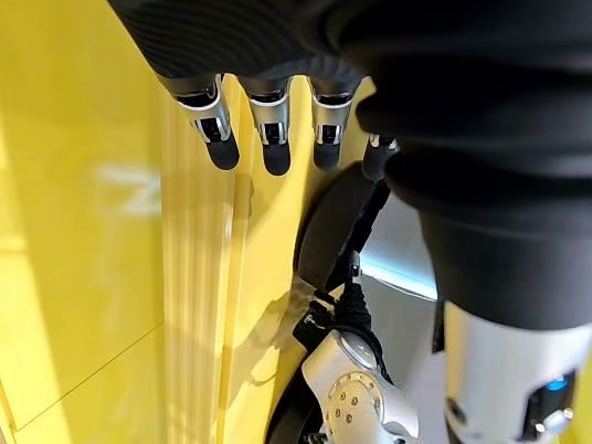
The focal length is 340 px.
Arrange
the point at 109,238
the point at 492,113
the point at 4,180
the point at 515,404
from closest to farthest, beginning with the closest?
the point at 492,113
the point at 515,404
the point at 4,180
the point at 109,238

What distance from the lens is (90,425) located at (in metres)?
0.555

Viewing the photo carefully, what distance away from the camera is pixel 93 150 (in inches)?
17.07

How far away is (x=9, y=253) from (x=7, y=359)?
0.440 ft

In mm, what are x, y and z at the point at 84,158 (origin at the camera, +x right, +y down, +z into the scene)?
(-258, -77, 424)

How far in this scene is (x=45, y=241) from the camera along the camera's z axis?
40.5cm

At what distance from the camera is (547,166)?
1.84 inches

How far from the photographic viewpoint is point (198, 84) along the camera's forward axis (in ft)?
0.344

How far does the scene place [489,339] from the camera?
0.210 feet

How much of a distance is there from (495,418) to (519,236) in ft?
0.148

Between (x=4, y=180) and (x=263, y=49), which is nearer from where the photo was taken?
(x=263, y=49)

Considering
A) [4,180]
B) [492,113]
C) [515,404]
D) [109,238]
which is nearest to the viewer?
[492,113]

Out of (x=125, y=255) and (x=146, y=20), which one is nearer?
(x=146, y=20)

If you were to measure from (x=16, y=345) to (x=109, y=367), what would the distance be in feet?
0.626

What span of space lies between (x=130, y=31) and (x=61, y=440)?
2.147 feet

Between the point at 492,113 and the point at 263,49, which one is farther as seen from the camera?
the point at 263,49

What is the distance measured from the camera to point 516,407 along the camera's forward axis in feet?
0.224

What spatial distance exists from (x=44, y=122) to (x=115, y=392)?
18.44 inches

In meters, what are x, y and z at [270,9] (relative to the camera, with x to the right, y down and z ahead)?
(-0.005, -0.039, 0.067)

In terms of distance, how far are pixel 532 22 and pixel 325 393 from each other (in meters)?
0.290

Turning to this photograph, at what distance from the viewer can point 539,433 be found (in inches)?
2.76

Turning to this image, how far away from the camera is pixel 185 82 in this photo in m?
0.102

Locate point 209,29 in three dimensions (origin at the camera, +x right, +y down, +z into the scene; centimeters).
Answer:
(-1.8, -4.0, 7.4)
